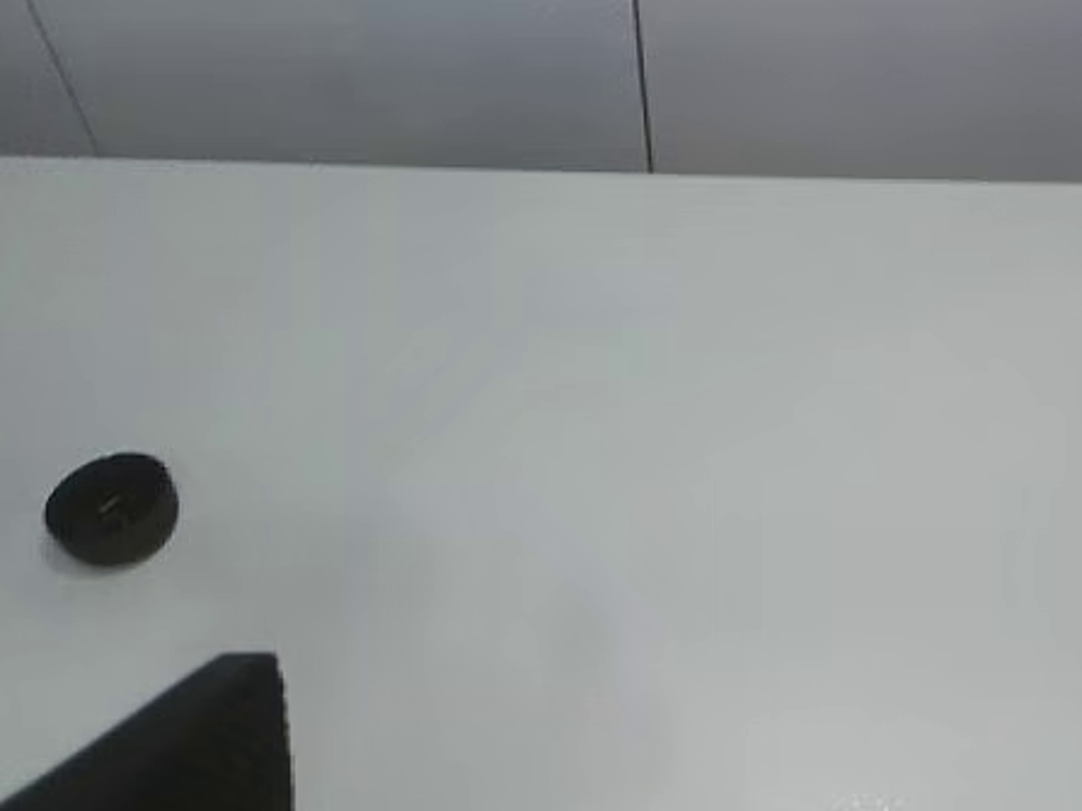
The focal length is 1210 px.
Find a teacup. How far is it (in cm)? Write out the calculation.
Position in the image: (112, 509)
Endpoints: (111, 456), (111, 567)
Size in the image = 567 - 456 = 111 px
Physical size ≈ 5.2 cm
Distance = focal length × physical size / size in the image = 1210 × 5.2 / 111 = 56.7 cm
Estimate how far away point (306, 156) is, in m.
0.84
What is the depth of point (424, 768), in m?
0.46
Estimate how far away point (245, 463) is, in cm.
57.4
